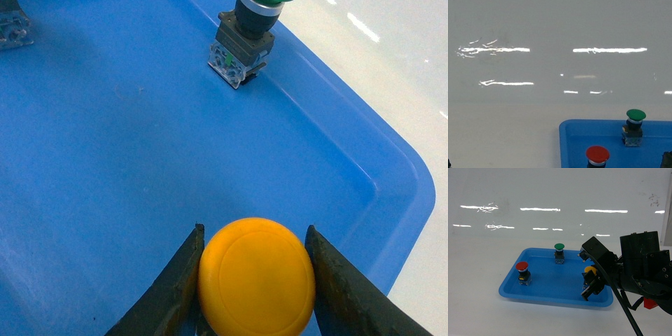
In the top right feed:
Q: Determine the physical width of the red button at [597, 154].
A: 35 millimetres.
